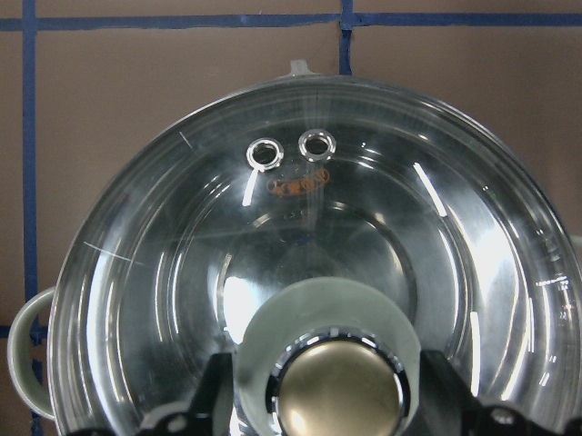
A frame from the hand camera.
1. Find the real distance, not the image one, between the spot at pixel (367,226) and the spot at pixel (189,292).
119 mm
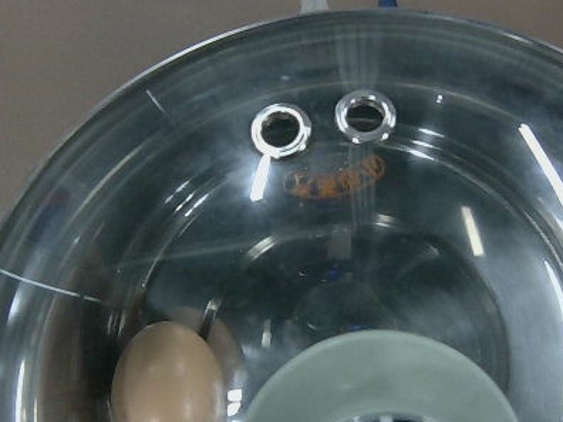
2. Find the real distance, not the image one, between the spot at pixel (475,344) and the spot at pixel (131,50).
211 mm
